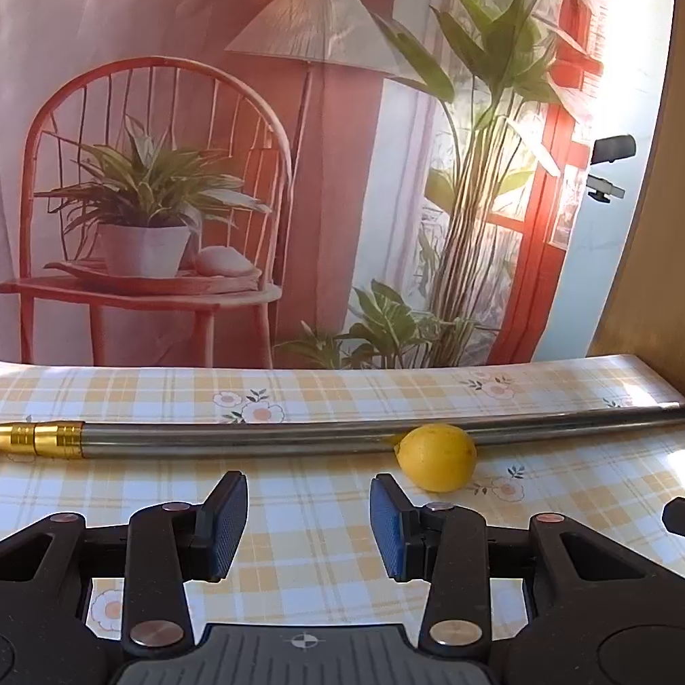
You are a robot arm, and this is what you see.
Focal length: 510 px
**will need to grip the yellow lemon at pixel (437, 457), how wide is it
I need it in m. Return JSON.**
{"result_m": 0.057}

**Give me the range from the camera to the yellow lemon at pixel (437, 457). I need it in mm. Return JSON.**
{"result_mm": 373}

